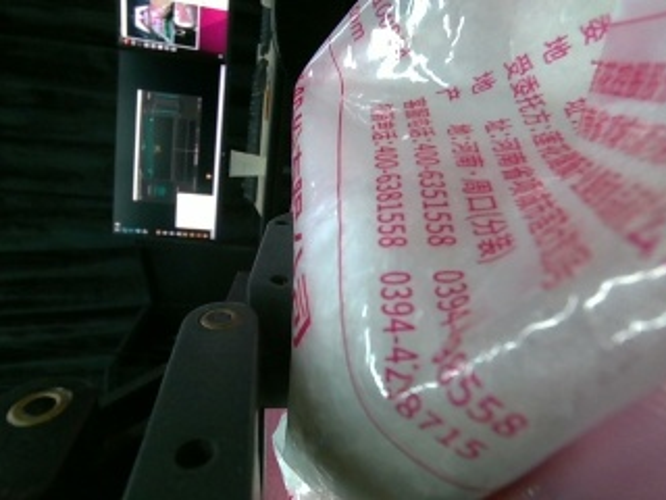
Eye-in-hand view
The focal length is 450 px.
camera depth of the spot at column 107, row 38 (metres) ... 2.44
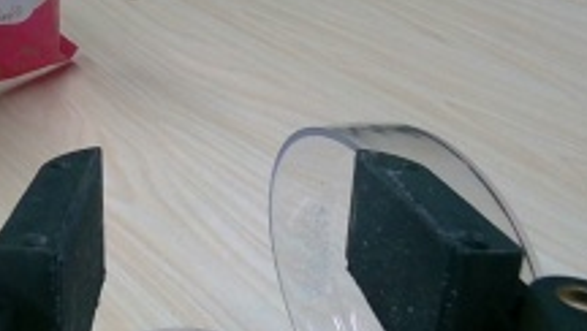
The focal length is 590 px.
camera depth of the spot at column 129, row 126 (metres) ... 0.39
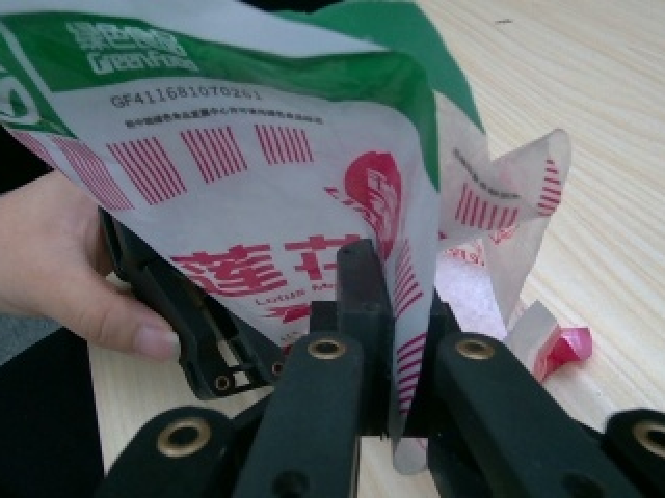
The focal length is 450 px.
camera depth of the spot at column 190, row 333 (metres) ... 0.17
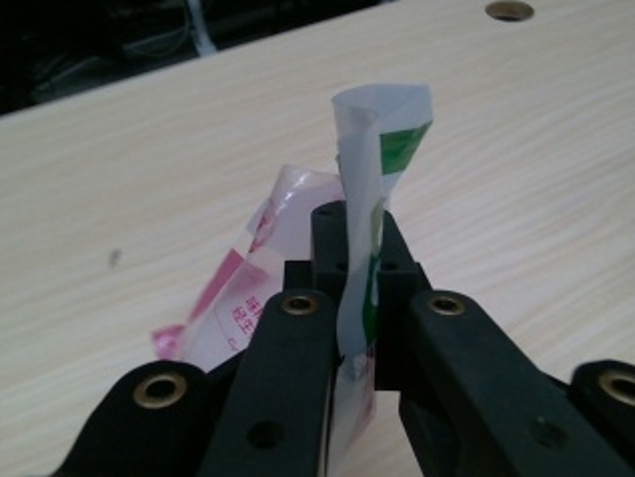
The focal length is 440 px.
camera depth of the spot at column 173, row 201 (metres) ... 0.32
